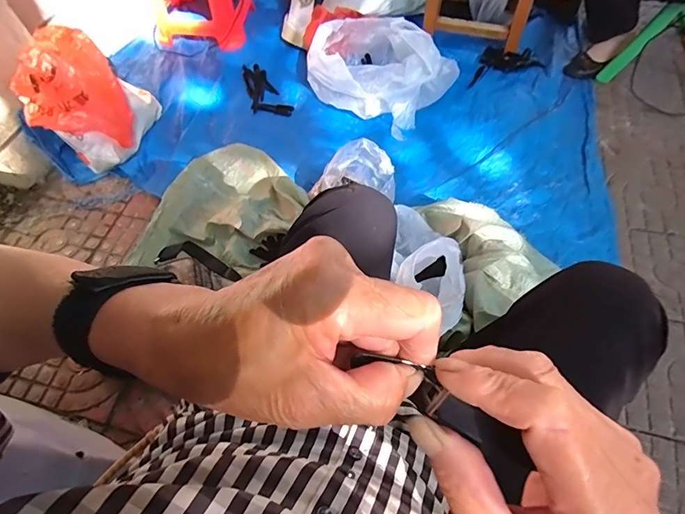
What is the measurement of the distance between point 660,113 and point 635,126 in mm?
99

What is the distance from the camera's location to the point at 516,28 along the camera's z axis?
1.308 meters

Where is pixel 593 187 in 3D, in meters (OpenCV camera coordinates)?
(0.651, -0.179, 1.078)

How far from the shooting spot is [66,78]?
95.6 centimetres

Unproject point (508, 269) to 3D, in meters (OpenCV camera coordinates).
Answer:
(0.315, 0.025, 0.778)

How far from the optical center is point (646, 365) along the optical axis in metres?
0.381

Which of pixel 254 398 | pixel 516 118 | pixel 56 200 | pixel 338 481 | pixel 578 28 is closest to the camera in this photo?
pixel 254 398

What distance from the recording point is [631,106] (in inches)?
49.39

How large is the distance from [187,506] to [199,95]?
131.0 centimetres

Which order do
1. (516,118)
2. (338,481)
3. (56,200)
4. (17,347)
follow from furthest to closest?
(516,118), (56,200), (338,481), (17,347)

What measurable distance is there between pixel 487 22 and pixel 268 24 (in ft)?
2.494

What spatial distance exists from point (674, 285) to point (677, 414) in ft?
0.952

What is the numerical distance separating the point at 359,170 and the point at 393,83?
364mm

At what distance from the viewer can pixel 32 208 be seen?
3.494ft

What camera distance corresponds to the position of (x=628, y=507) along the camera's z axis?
12.4 cm

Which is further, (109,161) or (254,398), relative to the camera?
(109,161)

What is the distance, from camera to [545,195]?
107.0 centimetres

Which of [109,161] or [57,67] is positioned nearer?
[57,67]

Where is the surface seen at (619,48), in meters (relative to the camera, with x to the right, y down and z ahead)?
(0.830, -0.621, 1.274)

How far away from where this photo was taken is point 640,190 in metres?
1.067

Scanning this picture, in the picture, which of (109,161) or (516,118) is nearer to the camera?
(109,161)

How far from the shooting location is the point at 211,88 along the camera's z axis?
1321mm

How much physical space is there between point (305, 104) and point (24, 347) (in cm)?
116.3
